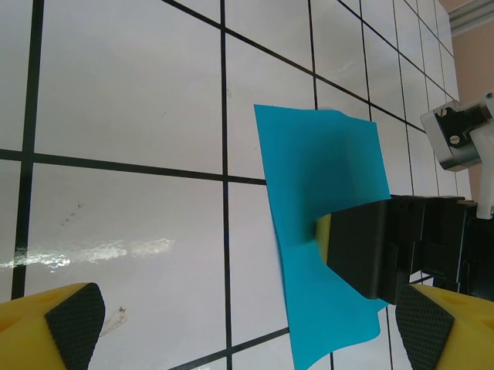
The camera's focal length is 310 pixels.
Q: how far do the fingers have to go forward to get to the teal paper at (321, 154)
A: 17 cm
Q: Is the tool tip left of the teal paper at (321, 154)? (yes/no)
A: Yes
